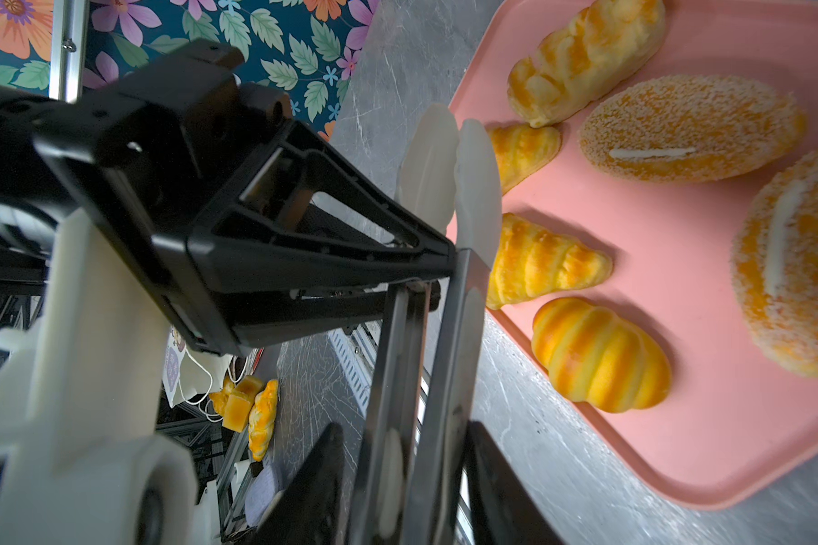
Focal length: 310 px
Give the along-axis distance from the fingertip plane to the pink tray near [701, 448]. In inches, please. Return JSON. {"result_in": 2.4}
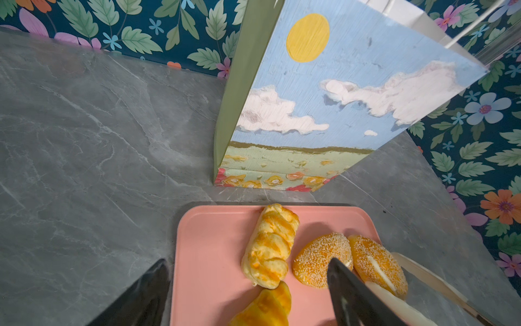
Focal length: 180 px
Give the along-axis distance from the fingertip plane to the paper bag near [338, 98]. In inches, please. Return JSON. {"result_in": 4.7}
